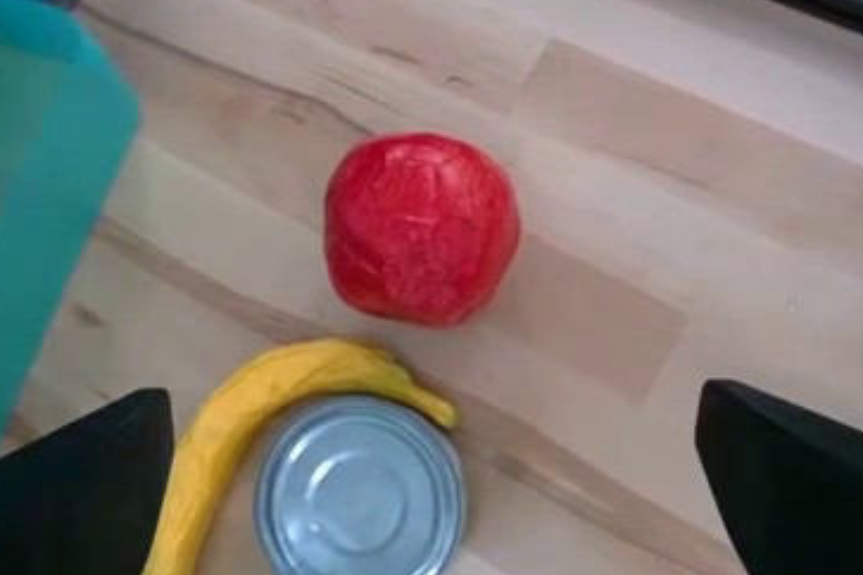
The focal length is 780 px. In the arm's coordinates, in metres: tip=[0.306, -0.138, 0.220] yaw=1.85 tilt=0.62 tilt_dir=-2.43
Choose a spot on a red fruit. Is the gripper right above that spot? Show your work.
Red fruit: pixel (424, 226)
Where the gripper would land: (558, 449)
Error right in the image ≈ -0.039 m
Error up in the image ≈ 0.078 m
Image right, in the arm's axes = (cos(yaw), sin(yaw)) = (cos(1.85), sin(1.85)) = (-0.276, 0.961)
Image up, in the arm's axes = (-sin(yaw), cos(yaw)) = (-0.961, -0.276)
Move = error right × image right + error up × image up = -0.039 × (-0.276, 0.961) + 0.078 × (-0.961, -0.276) = (-0.064, -0.059) m
Target = tip + move = (0.306, -0.138) + (-0.064, -0.059) = (0.242, -0.197) m
Distance to move = √((-0.064)² + (-0.059)²) = 0.087 m
Lined up (within 0.02 m)? 0.087 ≥ 0.02, so no
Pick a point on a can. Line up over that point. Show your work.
Can: pixel (362, 476)
Where the gripper would land: (558, 449)
Error right in the image ≈ -0.076 m
Error up in the image ≈ -0.011 m
Image right, in the arm's axes = (cos(yaw), sin(yaw)) = (cos(1.85), sin(1.85)) = (-0.276, 0.961)
Image up, in the arm's axes = (-sin(yaw), cos(yaw)) = (-0.961, -0.276)
Move = error right × image right + error up × image up = -0.076 × (-0.276, 0.961) + (-0.011) × (-0.961, -0.276) = (0.032, -0.070) m
Target = tip + move = (0.306, -0.138) + (0.032, -0.070) = (0.338, -0.208) m
Distance to move = √(0.032² + (-0.070)²) = 0.077 m
Lined up to begin with (within 0.02 m)? 0.077 ≥ 0.02, so no
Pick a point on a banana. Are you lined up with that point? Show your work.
Banana: pixel (329, 364)
Where the gripper would land: (558, 449)
Error right in the image ≈ -0.090 m
Error up in the image ≈ 0.034 m
Image right, in the arm's axes = (cos(yaw), sin(yaw)) = (cos(1.85), sin(1.85)) = (-0.276, 0.961)
Image up, in the arm's axes = (-sin(yaw), cos(yaw)) = (-0.961, -0.276)
Move = error right × image right + error up × image up = -0.090 × (-0.276, 0.961) + 0.034 × (-0.961, -0.276) = (-0.008, -0.096) m
Target = tip + move = (0.306, -0.138) + (-0.008, -0.096) = (0.298, -0.234) m
Distance to move = √((-0.008)² + (-0.096)²) = 0.096 m
Lined up (within 0.02 m)? 0.096 ≥ 0.02, so no
